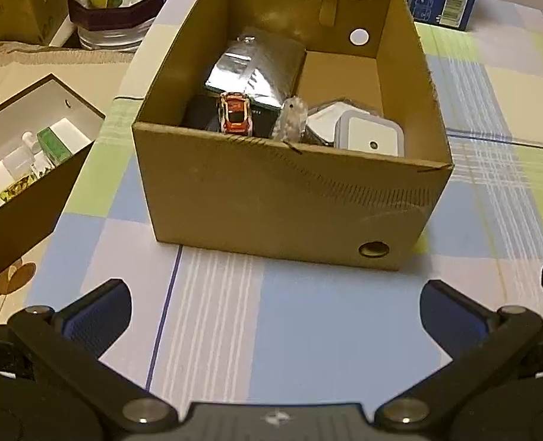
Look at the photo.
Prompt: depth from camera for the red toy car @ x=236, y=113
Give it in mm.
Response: It's 380 millimeters away.

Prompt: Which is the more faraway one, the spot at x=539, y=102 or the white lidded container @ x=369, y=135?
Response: That's the spot at x=539, y=102.

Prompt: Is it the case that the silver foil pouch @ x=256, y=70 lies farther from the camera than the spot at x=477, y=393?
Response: Yes

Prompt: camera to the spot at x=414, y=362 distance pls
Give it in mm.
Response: Around 322 millimeters.

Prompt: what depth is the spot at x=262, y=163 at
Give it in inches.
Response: 11.2 inches.

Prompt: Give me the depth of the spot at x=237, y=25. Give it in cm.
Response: The depth is 55.0 centimeters.

